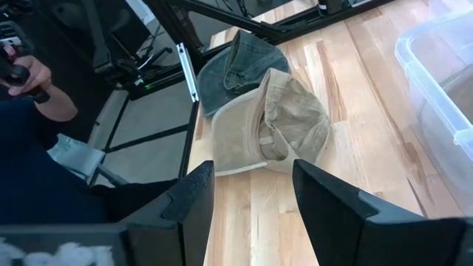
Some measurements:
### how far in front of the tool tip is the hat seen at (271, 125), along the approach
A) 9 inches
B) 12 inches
B) 12 inches

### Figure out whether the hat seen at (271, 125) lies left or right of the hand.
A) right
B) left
A) right

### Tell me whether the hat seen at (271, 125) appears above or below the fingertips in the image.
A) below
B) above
B) above

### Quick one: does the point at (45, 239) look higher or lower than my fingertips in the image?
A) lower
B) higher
A) lower

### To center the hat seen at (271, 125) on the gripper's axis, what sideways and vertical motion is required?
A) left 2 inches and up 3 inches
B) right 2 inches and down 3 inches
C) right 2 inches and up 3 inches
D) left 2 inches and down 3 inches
B) right 2 inches and down 3 inches

